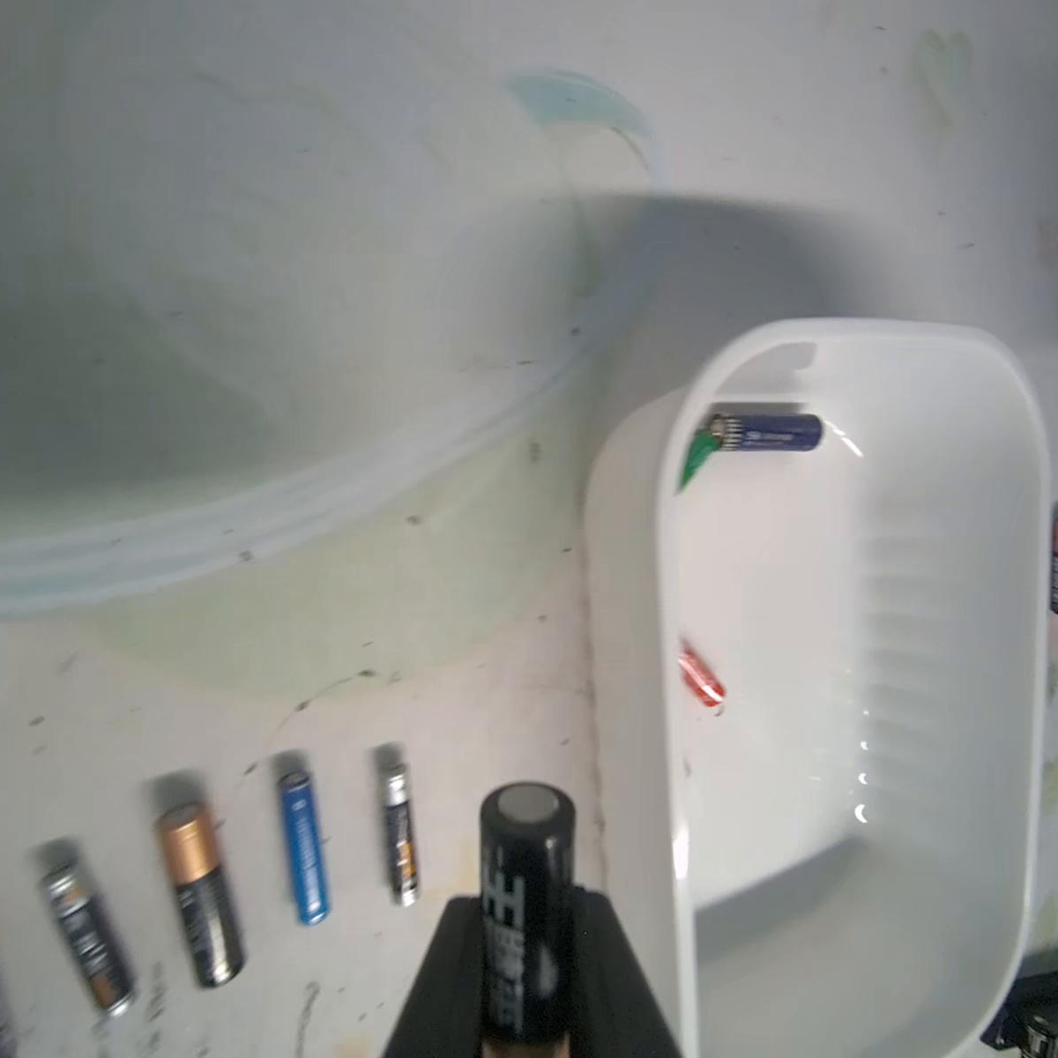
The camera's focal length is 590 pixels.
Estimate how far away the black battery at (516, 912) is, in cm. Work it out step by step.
Real size ~ 1.2 cm
Opposite edges: (482, 912), (570, 912)
Apparent size = 570 - 482 = 88 px
Distance = focal length * real size / apparent size = 590 * 1.2 / 88 = 8.0 cm
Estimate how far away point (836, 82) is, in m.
0.231
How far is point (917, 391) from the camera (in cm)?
22.8
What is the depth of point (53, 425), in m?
0.152
